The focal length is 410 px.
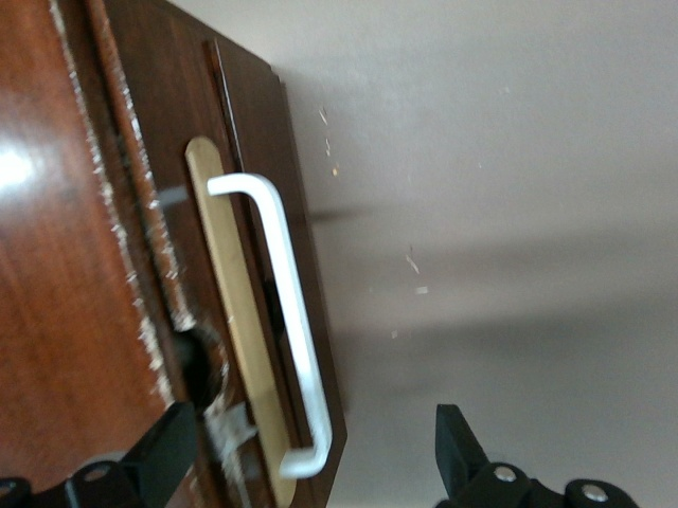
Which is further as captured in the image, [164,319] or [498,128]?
[498,128]

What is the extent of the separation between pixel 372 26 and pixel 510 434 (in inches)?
14.13

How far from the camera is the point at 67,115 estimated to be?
0.14 meters

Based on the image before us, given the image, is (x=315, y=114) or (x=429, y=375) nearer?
(x=315, y=114)

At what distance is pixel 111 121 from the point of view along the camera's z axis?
153 millimetres

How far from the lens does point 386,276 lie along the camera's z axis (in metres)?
0.35

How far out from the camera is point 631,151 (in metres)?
0.29

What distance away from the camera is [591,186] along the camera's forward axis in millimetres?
304

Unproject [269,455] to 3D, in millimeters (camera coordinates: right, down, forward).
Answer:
(-39, 105, 217)

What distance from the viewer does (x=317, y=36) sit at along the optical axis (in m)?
0.32

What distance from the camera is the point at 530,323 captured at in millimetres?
336

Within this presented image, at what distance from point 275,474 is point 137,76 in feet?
0.67

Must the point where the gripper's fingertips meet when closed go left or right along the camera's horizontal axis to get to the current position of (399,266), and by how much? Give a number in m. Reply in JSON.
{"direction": "right", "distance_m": 0.059}

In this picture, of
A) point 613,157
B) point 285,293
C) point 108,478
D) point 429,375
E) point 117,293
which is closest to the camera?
point 108,478

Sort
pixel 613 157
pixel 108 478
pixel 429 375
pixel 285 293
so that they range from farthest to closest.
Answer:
pixel 429 375
pixel 613 157
pixel 285 293
pixel 108 478

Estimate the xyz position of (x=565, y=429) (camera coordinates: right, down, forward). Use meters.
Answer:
(0.192, 0.147, 0.351)

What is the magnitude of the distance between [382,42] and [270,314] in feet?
0.73

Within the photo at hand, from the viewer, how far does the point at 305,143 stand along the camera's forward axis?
339 mm

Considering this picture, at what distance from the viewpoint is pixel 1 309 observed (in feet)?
0.56

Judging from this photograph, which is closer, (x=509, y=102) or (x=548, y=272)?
(x=509, y=102)

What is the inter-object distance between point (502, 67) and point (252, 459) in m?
0.30

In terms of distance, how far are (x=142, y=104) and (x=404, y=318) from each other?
0.26 m

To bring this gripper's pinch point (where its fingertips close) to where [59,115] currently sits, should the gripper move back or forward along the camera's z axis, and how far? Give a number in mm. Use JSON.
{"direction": "back", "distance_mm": 18}

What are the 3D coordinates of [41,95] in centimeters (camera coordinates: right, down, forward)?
(-10.8, -5.8, 14.6)

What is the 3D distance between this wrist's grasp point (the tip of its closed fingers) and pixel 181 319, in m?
0.07

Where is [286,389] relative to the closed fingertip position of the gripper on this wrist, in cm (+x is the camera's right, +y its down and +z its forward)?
(-2.3, 1.5, 7.7)

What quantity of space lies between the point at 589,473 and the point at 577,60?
33.9 cm
